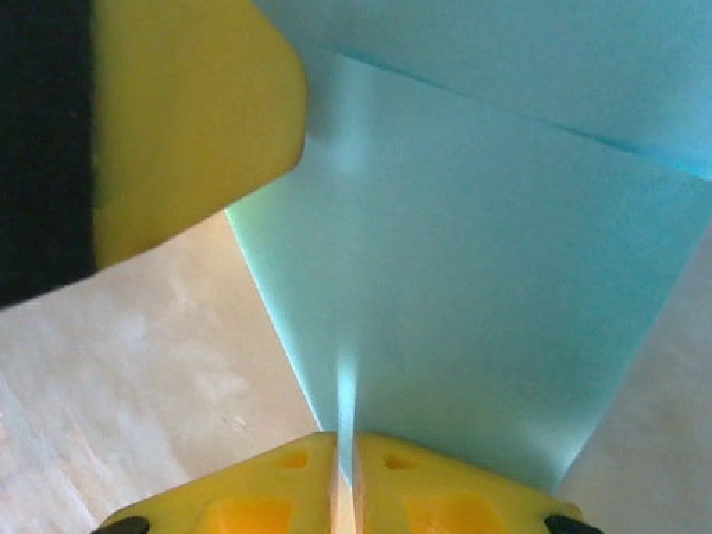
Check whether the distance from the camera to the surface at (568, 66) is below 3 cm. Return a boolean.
false
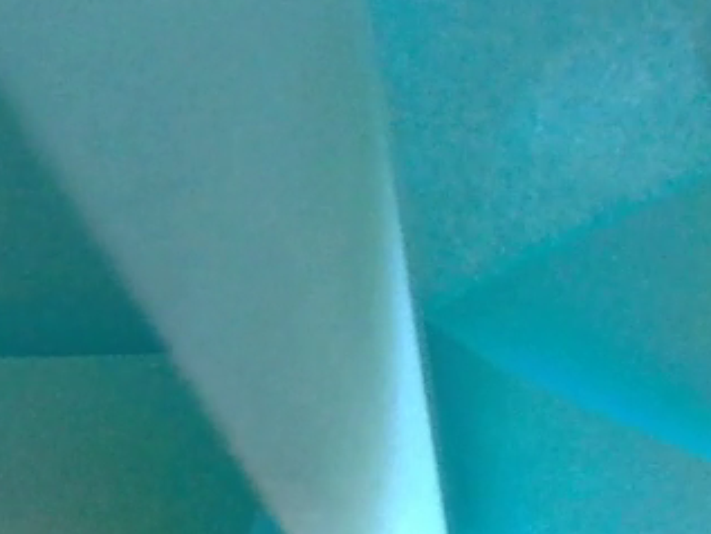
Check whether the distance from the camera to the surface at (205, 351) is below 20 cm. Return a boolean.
true
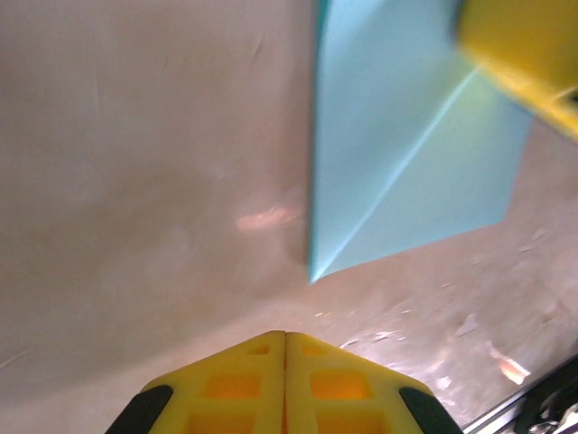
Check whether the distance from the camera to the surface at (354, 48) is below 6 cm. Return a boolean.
false
